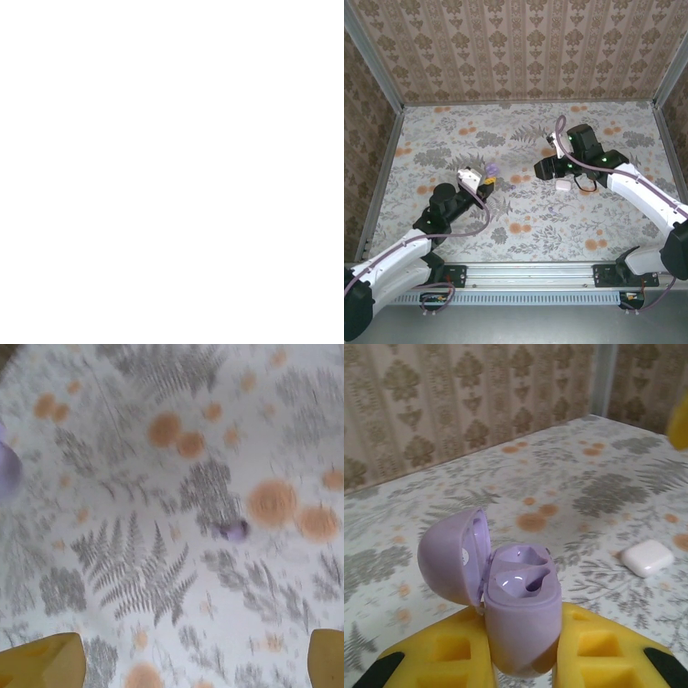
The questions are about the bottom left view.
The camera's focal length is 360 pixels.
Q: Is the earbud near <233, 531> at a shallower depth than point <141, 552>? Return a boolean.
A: true
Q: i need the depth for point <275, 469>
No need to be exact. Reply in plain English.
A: Looking through the camera, point <275, 469> is about 30 cm away.
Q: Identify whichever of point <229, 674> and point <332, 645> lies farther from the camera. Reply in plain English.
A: Checking point <229, 674> against point <332, 645>, the farther from the camera turns out to be point <229, 674>.
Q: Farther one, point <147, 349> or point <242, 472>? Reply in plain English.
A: Between point <147, 349> and point <242, 472>, the more distant from the lens is point <147, 349>.
